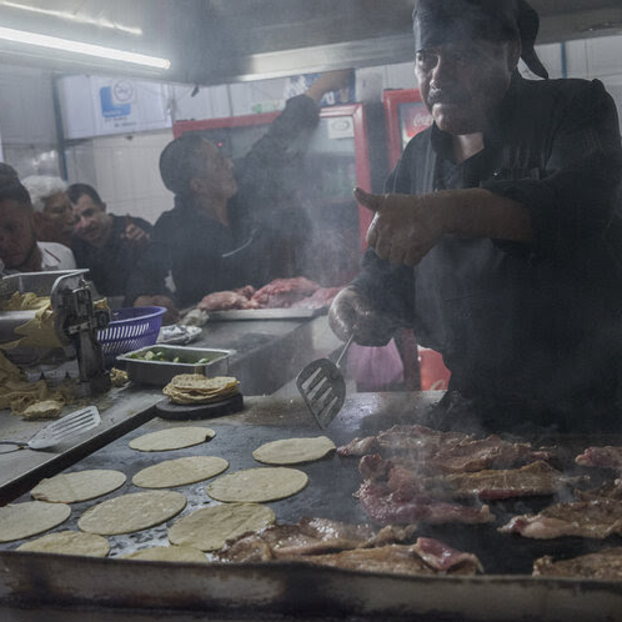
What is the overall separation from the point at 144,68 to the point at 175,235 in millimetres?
1608

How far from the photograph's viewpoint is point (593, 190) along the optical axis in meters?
2.08

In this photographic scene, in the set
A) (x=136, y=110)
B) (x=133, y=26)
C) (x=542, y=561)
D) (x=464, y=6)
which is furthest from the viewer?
(x=136, y=110)

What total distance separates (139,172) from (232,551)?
22.0 ft

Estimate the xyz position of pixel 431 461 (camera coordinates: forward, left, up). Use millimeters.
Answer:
(1989, -328, -408)

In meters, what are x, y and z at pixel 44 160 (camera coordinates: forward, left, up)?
(7.57, 2.74, 1.55)

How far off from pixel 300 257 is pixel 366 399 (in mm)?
3364

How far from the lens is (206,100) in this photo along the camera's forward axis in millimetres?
7118

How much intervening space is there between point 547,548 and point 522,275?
3.46 feet

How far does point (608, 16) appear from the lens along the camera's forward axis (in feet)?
12.4

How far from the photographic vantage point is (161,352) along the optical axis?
3.17m

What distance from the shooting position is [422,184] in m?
2.66

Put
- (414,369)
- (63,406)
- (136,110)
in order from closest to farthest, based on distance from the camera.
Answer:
(63,406) → (414,369) → (136,110)

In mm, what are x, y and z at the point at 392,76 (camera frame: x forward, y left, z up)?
(5992, -683, 1957)

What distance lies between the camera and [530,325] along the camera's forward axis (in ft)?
7.73

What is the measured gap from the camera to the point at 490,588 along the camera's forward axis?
1219 millimetres

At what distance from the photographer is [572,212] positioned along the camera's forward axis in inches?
80.6

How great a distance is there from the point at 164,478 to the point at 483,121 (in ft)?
4.98

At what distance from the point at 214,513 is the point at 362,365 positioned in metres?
3.23

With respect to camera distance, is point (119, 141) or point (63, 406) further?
point (119, 141)

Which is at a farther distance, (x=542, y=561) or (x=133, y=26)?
(x=133, y=26)

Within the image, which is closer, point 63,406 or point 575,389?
point 575,389

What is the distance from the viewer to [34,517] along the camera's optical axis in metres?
1.91
